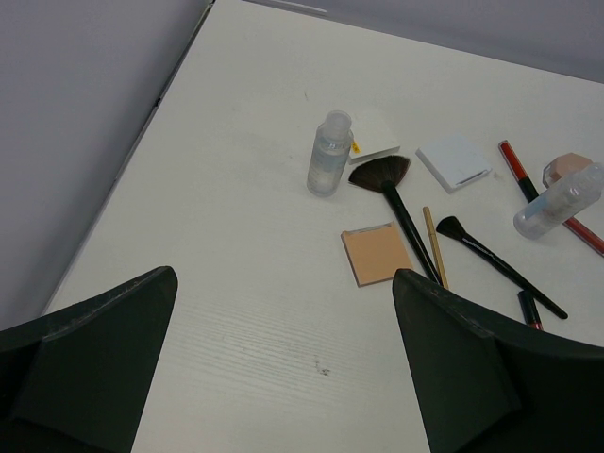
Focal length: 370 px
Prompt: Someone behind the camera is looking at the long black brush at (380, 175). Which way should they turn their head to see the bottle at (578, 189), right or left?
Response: Right

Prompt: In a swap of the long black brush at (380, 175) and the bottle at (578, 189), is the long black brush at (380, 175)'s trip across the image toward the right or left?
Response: Right

